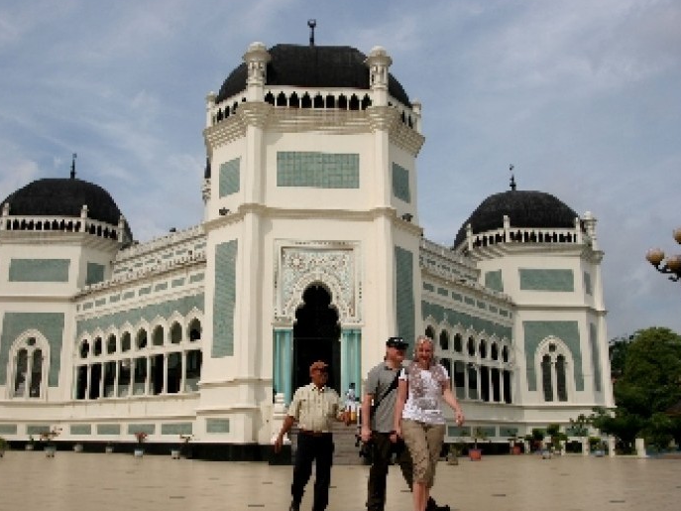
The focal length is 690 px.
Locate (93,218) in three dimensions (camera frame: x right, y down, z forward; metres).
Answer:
(-13.40, -1.99, 37.05)

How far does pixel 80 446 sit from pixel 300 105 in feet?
62.3

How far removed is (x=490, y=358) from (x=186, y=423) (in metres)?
15.4

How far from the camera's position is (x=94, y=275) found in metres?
36.4

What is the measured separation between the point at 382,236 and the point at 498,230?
600 inches

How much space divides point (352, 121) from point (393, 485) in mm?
16390

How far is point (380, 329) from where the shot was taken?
2418cm

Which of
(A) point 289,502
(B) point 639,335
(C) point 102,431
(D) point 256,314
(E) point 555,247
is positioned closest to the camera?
(A) point 289,502

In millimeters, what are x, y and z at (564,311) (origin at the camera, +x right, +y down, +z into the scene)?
(11963, 2966, 37089)

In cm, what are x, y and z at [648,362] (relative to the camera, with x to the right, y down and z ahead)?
(2392, 831, 5402)

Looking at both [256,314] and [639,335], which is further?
[639,335]

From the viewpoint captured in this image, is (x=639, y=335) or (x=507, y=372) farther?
(x=639, y=335)

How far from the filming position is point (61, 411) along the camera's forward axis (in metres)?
33.6

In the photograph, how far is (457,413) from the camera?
7451 millimetres

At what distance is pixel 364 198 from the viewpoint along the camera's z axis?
25694 mm

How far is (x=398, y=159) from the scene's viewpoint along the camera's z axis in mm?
27217

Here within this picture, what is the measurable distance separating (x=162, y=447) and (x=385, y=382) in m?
22.6

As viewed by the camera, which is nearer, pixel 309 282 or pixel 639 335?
pixel 309 282

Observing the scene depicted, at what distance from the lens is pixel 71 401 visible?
33375mm

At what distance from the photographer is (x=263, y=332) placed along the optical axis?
23.9 metres

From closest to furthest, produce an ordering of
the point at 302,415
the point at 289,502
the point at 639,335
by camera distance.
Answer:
1. the point at 302,415
2. the point at 289,502
3. the point at 639,335

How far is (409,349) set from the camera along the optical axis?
25656mm

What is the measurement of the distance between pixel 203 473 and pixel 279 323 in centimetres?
817
